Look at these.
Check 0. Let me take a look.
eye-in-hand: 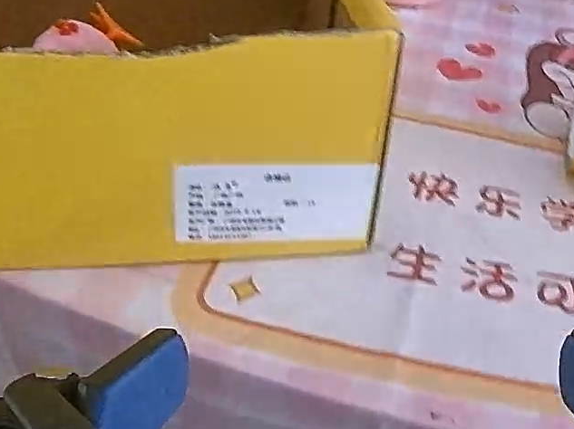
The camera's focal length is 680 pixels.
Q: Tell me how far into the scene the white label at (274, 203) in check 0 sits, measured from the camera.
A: In camera coordinates, the white label at (274, 203) in check 0 has a depth of 29.2 cm.
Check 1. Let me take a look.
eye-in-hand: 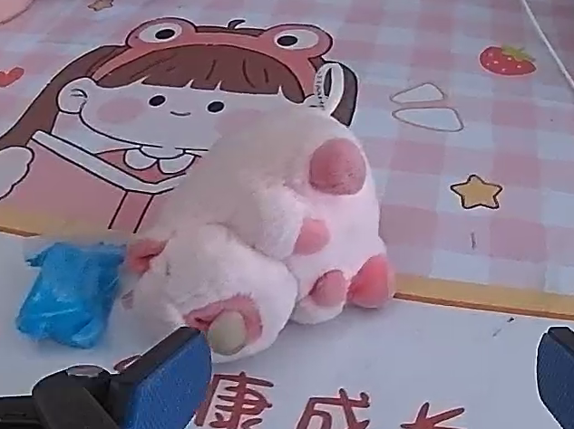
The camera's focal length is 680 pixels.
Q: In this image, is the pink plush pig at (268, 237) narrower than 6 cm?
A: No.
